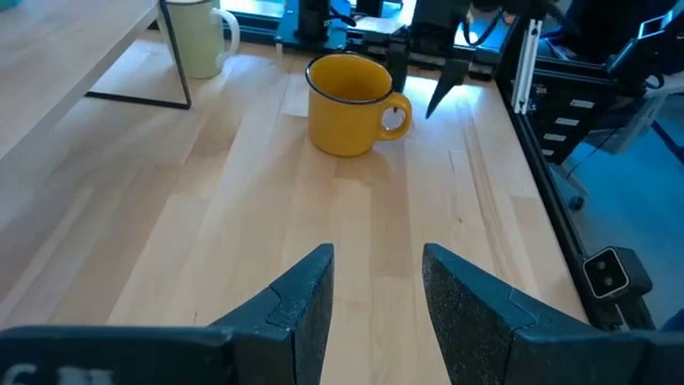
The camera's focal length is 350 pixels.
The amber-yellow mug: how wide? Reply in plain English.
Best guess: 12.8 cm.

